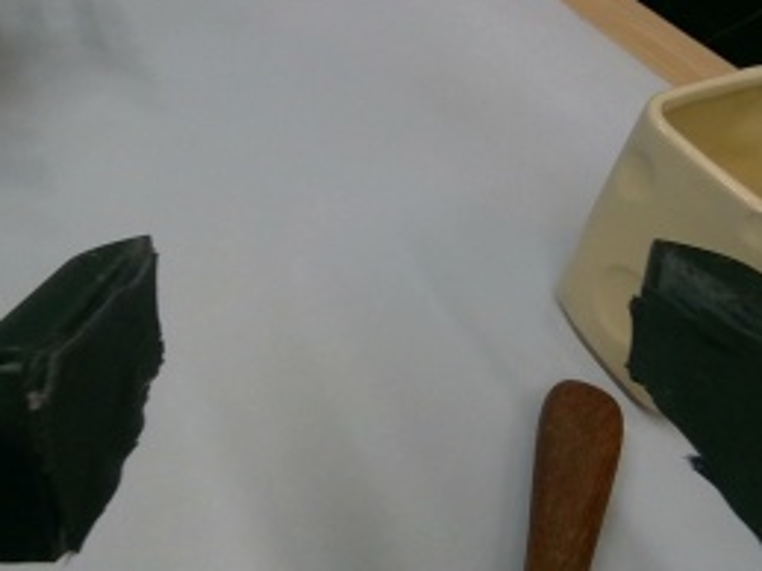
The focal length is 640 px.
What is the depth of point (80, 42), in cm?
42.0
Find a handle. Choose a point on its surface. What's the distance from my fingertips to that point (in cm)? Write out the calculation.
Where the fingertips would meet: pixel (381, 278), depth: about 11.2 cm
Handle: pixel (581, 416), depth: about 23.7 cm
Ahead = object depth - fingertip depth = 23.7 - 11.2 = 12.5 cm
Right of the fingertips: about 8.4 cm
Down from the fingertips: about 5.9 cm
Straight-line distance = sqrt(ahead^2 + right^2 + down^2) = sqrt(12.5^2 + 8.4^2 + 5.9^2) = 16.2 cm
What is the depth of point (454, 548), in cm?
22.0
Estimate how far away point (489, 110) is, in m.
0.393
